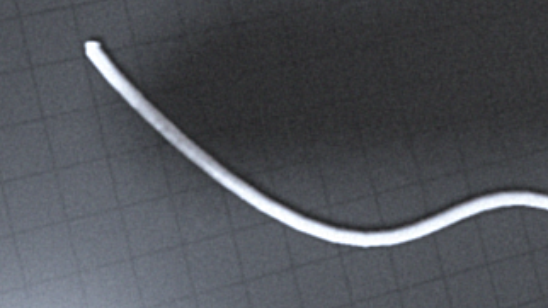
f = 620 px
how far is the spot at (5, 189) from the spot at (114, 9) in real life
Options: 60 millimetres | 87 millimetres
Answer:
60 millimetres
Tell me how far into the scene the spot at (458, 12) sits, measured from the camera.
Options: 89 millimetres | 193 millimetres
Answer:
193 millimetres
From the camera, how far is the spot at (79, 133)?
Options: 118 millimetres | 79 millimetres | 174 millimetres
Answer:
174 millimetres
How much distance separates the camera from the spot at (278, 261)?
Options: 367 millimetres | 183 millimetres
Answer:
183 millimetres
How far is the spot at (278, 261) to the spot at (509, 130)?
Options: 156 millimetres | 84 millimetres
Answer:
84 millimetres
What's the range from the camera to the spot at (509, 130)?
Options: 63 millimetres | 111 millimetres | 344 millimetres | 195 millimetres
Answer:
195 millimetres
